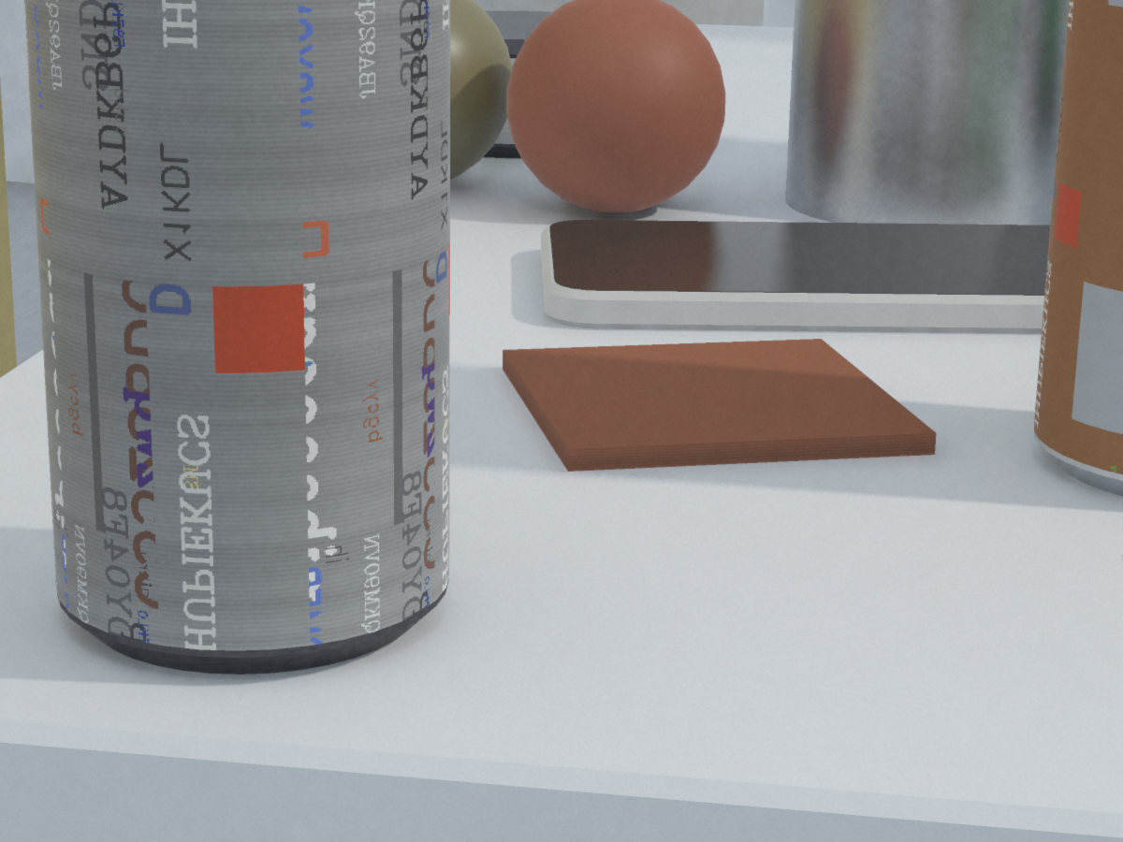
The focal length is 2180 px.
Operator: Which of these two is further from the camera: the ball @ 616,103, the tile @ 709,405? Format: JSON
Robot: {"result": "ball"}
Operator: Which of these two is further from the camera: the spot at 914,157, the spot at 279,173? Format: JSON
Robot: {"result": "spot at 914,157"}
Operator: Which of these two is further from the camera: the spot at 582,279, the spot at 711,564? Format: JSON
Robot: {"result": "spot at 582,279"}
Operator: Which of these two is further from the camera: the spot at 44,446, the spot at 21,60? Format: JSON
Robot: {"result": "spot at 21,60"}
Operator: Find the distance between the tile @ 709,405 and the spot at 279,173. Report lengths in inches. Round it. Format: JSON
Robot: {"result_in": 6}
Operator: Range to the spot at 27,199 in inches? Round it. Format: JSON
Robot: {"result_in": 158}
